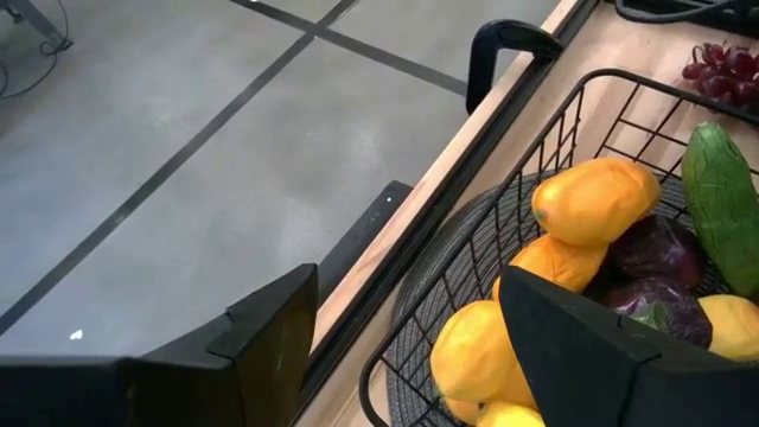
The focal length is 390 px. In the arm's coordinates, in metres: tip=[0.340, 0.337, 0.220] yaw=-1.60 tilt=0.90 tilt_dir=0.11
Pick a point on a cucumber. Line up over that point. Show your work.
Cucumber: pixel (724, 202)
Going straight down, the gripper lands at: (439, 369)
Offset right in the picture ≈ 0.188 m
Offset up in the picture ≈ 0.094 m
Picture right, in the arm's axes = (cos(yaw), sin(yaw)) = (cos(-1.60), sin(-1.60)) = (-0.029, -1.000)
Picture up, in the arm's axes = (-sin(yaw), cos(yaw)) = (1.000, -0.029)
Move = offset right × picture right + offset up × picture up = 0.188 × (-0.029, -1.000) + 0.094 × (1.000, -0.029) = (0.089, -0.191) m
Target = tip + move = (0.340, 0.337) + (0.089, -0.191) = (0.429, 0.146) m
Length of the move = √(0.089² + (-0.191)²) = 0.211 m
Lined up before the move (within 0.02 m)? 0.211 ≥ 0.02, so no
